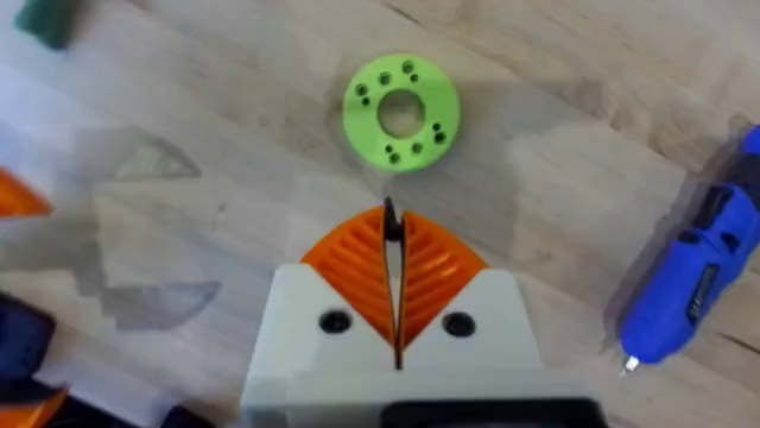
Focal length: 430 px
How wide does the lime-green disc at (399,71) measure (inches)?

3.4 inches, roughly.

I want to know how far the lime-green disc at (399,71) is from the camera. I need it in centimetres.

About 31.8 centimetres from the camera.

